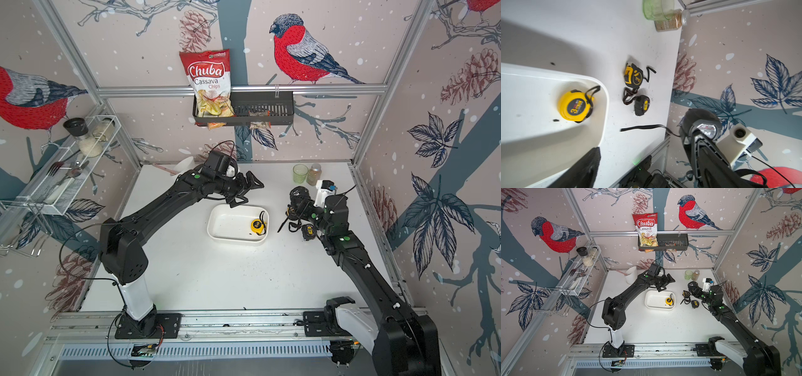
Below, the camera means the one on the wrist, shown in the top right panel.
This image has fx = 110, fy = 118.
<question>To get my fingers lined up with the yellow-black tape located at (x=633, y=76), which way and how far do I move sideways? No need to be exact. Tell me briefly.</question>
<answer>Probably 0.05 metres to the left.</answer>
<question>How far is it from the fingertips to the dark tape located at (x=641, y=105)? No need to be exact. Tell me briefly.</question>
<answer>roughly 0.28 metres</answer>
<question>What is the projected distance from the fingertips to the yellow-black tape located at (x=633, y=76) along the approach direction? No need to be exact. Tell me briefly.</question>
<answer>The yellow-black tape located at (x=633, y=76): 0.24 metres.</answer>
